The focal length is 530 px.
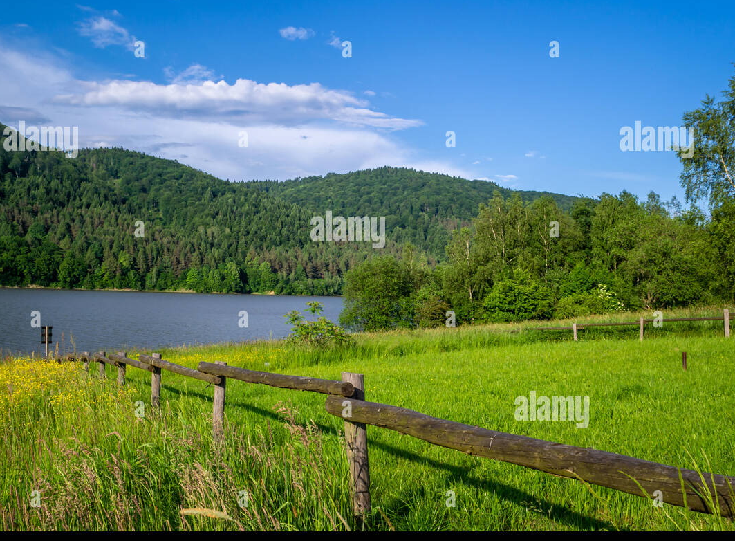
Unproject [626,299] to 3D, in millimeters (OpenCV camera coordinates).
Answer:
(25295, 2867, 52767)

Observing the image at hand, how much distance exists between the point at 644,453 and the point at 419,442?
9.25 ft

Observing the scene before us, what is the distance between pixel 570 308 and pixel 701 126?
18.5m

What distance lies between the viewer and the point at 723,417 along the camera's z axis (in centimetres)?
883

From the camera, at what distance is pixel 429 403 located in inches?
414

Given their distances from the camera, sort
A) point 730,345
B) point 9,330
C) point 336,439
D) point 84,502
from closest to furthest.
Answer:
point 84,502 < point 336,439 < point 730,345 < point 9,330

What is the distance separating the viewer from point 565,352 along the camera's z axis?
64.6 ft

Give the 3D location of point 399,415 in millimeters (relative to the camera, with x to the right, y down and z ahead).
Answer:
(237, 1068, 3924)

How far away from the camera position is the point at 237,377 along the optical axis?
21.8ft

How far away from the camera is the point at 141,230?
35125 mm

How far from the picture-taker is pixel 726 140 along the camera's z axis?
1351 inches

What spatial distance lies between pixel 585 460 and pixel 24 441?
745cm

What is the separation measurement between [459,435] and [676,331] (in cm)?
2609

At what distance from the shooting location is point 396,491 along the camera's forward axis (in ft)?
16.6

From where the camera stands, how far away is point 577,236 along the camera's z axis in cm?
6020

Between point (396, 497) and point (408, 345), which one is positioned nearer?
point (396, 497)

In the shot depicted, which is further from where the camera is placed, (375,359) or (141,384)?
(375,359)

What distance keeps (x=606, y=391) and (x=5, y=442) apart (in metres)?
11.0
